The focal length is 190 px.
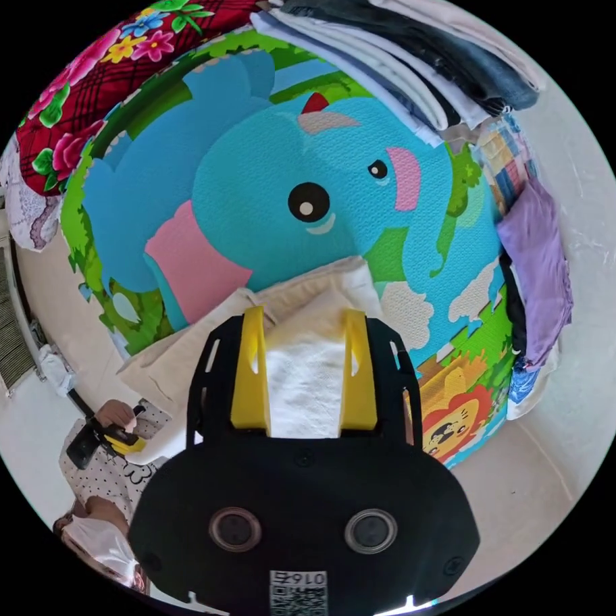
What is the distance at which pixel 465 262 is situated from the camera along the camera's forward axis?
0.287m

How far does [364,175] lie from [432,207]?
12.9 cm

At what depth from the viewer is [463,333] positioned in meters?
0.334

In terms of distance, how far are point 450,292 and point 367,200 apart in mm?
230

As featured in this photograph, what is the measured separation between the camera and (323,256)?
0.867 feet

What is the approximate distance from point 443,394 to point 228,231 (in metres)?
0.582

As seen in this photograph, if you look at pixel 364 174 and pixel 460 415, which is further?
pixel 460 415

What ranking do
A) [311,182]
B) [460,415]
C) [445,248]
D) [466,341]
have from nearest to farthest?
[311,182] < [445,248] < [466,341] < [460,415]

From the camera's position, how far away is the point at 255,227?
24.6cm

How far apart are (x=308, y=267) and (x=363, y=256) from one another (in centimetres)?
8.3

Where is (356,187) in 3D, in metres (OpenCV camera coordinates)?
(0.071, -0.175, 0.241)

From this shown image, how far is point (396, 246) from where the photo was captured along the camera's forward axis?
0.888ft

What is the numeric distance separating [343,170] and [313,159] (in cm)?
4.6

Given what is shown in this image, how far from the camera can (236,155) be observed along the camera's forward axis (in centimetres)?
21.1

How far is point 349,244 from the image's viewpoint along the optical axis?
0.263 m

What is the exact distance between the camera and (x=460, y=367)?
1.195ft

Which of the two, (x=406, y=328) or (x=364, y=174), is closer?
(x=364, y=174)

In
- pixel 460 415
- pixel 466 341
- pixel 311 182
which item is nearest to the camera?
pixel 311 182

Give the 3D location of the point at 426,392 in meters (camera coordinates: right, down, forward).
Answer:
(0.282, 0.199, 0.373)

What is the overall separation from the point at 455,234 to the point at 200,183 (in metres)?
0.431

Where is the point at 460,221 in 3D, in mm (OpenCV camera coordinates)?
(282, -160, 261)

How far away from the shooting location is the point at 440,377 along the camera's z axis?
365 mm
